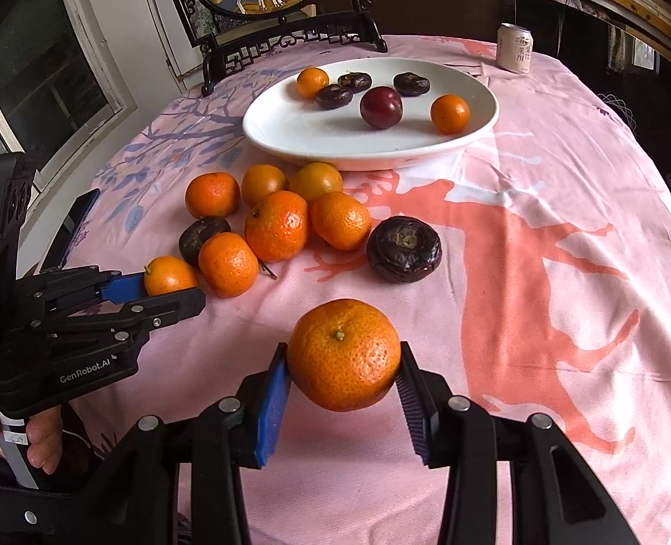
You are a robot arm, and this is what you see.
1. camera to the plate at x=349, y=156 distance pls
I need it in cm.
I'd say 17.9 cm.
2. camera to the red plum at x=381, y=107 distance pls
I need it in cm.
I'd say 21.4 cm.
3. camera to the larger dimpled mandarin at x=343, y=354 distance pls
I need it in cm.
I'd say 9.4 cm.
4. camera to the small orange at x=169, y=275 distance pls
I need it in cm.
I'd say 15.2 cm.
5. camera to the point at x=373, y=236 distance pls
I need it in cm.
I'd say 15.7 cm.
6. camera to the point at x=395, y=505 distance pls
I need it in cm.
I'd say 9.1 cm.
